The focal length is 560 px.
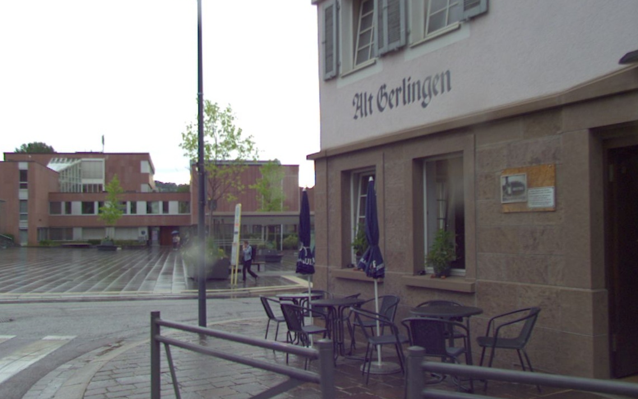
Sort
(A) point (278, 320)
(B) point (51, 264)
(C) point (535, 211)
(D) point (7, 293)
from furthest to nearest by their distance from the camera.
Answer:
(B) point (51, 264) → (D) point (7, 293) → (A) point (278, 320) → (C) point (535, 211)

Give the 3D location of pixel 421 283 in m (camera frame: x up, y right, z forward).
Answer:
(-1.00, 1.25, 7.08)

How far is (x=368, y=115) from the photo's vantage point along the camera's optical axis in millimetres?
8214

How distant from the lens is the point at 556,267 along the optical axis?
18.8 feet

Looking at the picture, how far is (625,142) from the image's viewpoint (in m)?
5.40

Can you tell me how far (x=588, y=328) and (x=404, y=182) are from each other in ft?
9.37

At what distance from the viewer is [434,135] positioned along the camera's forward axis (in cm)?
701

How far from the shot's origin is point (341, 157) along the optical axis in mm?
8629

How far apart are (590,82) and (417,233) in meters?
2.63

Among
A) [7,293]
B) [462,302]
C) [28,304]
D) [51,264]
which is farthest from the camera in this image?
[51,264]

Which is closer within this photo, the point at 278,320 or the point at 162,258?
the point at 278,320

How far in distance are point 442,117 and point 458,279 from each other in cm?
191

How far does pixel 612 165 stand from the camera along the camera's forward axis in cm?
553

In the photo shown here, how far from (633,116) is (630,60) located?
49 cm

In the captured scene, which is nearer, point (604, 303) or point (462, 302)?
point (604, 303)

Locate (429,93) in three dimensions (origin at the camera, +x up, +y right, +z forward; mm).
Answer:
(1273, 1344, 7213)

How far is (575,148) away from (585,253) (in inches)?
37.7

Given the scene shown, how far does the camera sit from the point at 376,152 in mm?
7982

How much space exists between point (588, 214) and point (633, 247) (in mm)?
568

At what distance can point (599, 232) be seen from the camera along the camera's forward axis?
5.43 metres

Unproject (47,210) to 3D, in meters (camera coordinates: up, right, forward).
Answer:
(-1.25, -33.93, 66.39)

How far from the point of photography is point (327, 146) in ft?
29.7

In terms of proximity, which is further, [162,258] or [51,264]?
[162,258]
